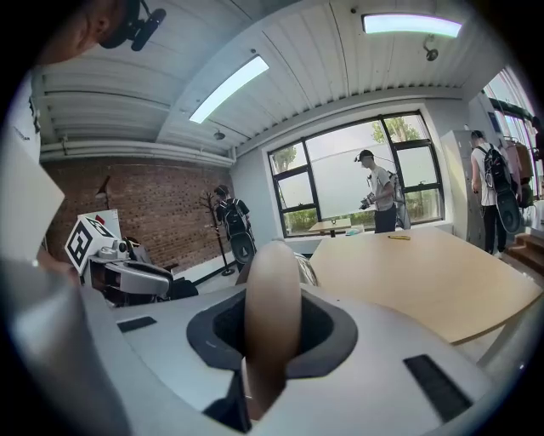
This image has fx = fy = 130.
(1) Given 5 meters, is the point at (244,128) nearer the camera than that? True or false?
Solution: true
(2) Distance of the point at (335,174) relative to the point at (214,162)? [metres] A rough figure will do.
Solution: 2.6
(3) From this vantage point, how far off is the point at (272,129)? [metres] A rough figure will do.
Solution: 2.4
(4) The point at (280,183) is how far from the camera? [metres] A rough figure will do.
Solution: 2.9
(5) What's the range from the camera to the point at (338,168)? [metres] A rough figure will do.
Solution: 2.3
